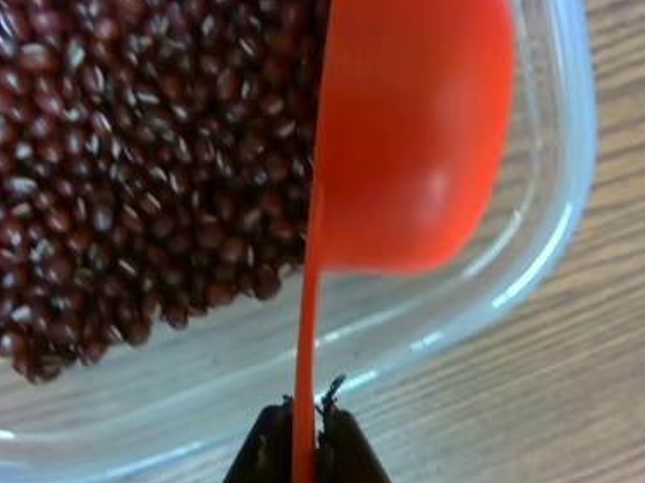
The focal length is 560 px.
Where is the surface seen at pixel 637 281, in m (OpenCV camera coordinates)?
(0.126, 0.016, 0.222)

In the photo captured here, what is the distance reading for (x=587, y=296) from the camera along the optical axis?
21.9cm

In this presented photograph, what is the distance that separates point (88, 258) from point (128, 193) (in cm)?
1.9

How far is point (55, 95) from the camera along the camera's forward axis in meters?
0.127

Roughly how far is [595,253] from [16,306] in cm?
19.6

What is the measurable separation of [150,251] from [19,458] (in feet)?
0.355

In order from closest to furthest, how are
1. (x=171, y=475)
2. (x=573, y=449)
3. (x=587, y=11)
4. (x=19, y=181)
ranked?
(x=19, y=181) < (x=587, y=11) < (x=171, y=475) < (x=573, y=449)

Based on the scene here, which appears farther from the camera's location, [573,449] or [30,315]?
[573,449]

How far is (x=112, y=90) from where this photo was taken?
131mm

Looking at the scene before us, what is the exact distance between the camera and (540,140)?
19.1 cm

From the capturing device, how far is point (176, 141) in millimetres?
139

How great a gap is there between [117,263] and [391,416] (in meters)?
0.129

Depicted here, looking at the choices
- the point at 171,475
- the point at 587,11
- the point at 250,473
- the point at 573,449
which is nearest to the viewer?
the point at 250,473

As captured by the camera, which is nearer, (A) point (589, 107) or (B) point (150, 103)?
(B) point (150, 103)

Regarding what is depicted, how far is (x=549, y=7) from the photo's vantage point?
0.575ft

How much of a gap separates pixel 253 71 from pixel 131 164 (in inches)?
1.49

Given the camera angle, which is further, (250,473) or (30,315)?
(30,315)

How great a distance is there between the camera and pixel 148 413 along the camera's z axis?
198mm

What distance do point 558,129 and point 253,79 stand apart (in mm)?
111

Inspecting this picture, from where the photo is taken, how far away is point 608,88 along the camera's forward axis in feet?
0.624

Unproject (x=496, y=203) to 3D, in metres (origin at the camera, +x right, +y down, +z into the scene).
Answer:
(0.061, -0.013, 0.197)

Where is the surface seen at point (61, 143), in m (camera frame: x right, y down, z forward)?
(-0.062, -0.023, 0.131)

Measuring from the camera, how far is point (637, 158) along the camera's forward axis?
0.662ft
